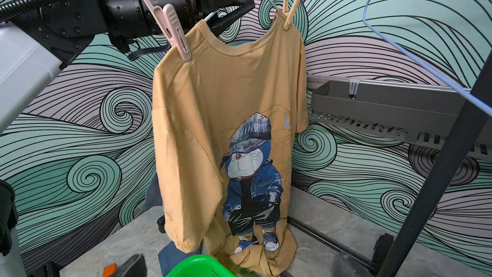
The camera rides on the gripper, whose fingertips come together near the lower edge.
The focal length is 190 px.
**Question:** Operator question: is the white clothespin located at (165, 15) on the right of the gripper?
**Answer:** No.

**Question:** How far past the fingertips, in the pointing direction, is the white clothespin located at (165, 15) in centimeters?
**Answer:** 19.9 cm.

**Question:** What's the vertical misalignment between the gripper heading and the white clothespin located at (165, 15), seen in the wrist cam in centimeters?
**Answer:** 11.9 cm up.

